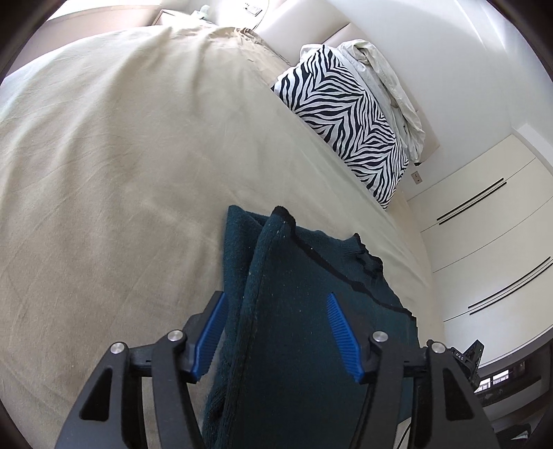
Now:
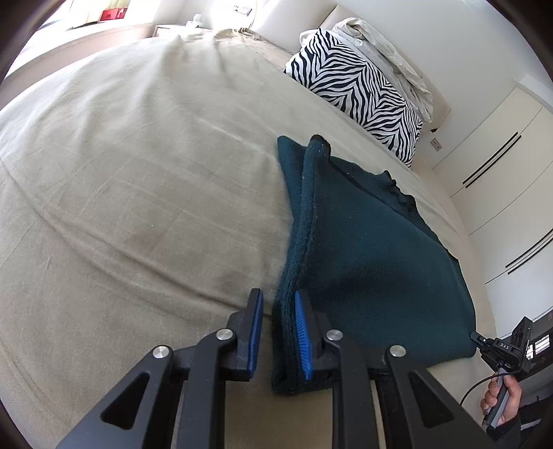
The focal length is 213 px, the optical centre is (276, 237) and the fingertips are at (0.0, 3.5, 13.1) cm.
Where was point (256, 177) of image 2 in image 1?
[184, 288]
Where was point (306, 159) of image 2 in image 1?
[259, 246]
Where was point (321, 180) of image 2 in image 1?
[272, 271]
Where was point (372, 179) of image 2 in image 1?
[338, 247]
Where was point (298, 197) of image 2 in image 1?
[237, 306]
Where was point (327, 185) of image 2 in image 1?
[280, 274]
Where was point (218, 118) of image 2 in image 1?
[154, 181]
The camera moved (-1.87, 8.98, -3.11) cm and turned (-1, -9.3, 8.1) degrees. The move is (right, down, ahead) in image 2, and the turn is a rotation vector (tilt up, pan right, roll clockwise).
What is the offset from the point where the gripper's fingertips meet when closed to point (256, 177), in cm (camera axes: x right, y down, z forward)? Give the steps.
Same point in image 1: (184, 288)
Lens distortion: small
Without the rotation = (184, 288) rotated by (1, 9.3, -8.1) degrees = (230, 291)
Shift in y = 291 − 177 = 114 px
Pixels from centre = 291 − 237 = 54 px
Depth = (focal length × move down − pixels from centre × move ahead) / shift = (213 × 8.98 − 54 × (-3.11)) / 114 = (1912.74 − (-167.94)) / 114 = 2080.68 / 114 = 18.3 cm
Right of the camera ≈ -1.7 cm
Down from the camera ≈ -5.3 cm
From the fingertips = (right, down, depth) − fingertips = (-1.7, -5.3, 18.3) − (0.0, 3.5, 13.1) = (-1.7, -8.8, 5.2) cm
Would closing now pinch that exact spot? no
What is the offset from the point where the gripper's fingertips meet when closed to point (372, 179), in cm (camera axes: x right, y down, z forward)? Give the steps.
Same point in image 1: (338, 247)
Lens distortion: too large to triangulate
Estimated depth ≈ 30.6 cm
Right of the camera ≈ 15.3 cm
Down from the camera ≈ -9.4 cm
From the fingertips = (right, down, depth) − fingertips = (15.3, -9.4, 30.6) − (0.0, 3.5, 13.1) = (15.3, -12.9, 17.5) cm
Would closing now pinch that exact spot? no
